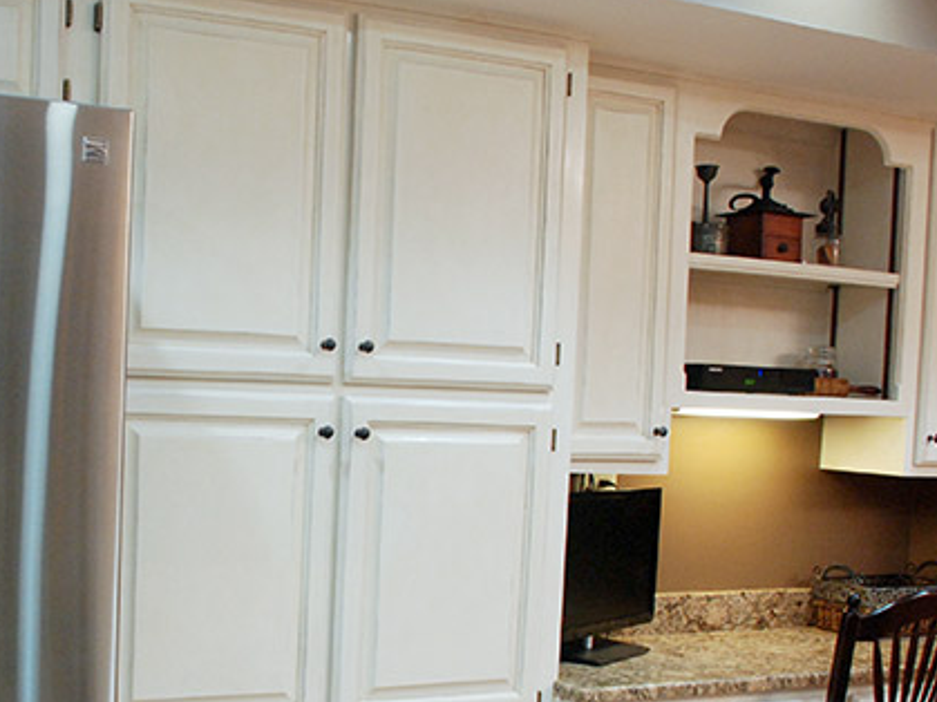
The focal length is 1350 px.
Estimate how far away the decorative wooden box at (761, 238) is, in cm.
333.8
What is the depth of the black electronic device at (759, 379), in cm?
325.2
